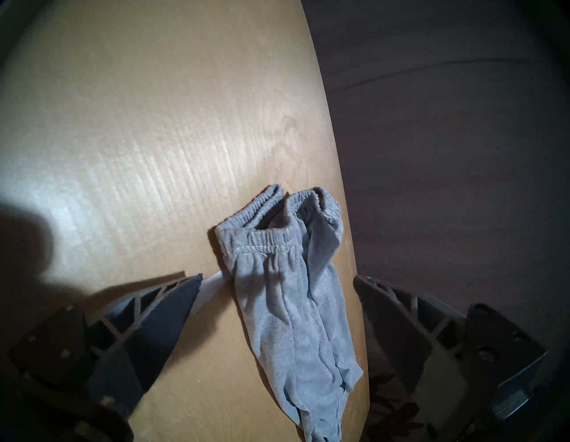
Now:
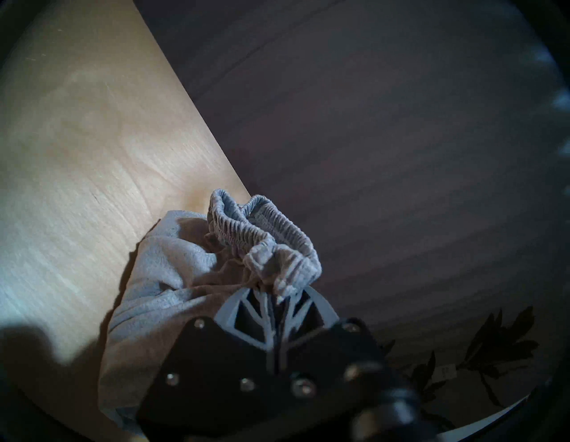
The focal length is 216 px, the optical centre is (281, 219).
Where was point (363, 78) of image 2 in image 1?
[462, 146]
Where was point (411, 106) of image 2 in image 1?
[493, 185]
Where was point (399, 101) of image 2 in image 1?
[485, 177]
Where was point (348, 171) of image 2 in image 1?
[417, 220]
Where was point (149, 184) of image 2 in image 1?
hidden
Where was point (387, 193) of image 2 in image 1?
[443, 250]
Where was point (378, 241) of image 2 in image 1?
[417, 288]
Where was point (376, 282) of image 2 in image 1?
hidden
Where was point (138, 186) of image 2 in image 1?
hidden
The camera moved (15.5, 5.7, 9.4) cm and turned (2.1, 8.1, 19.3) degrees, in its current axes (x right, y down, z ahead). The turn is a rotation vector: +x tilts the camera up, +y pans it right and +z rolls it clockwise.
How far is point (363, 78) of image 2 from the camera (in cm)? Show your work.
In image 1: (462, 146)
Lens distortion: too large to triangulate
Estimated depth ≈ 68.9 cm
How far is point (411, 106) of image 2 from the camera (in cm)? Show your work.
In image 1: (493, 185)
Lens distortion: too large to triangulate
Estimated depth ≈ 69.6 cm
